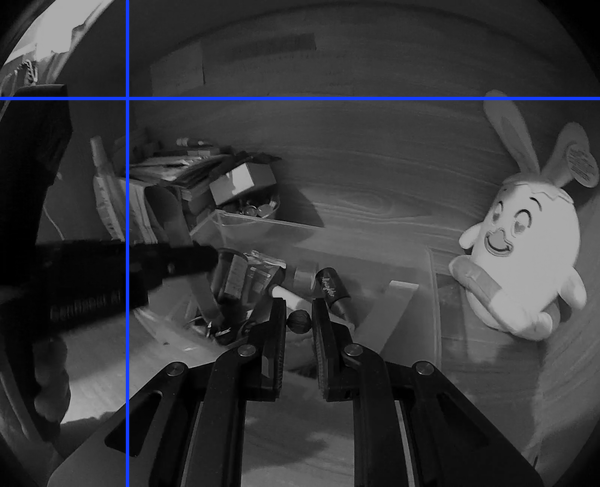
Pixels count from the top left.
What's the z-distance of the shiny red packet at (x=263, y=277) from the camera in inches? 10in
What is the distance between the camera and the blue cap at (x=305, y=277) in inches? 10in
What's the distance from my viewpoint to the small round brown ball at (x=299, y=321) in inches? 5in
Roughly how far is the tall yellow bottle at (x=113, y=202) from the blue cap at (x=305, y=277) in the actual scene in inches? 12in
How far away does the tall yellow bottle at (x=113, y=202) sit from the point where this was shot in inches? 11in
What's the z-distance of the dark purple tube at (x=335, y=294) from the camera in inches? 9in
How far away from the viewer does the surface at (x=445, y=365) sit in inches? 7in
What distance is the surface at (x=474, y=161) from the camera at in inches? 9in
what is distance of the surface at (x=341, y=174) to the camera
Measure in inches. 12in
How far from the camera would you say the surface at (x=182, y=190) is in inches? 12in
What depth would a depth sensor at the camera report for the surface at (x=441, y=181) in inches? 10in
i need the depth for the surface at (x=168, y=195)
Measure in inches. 11in
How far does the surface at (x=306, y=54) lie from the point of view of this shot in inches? 9in
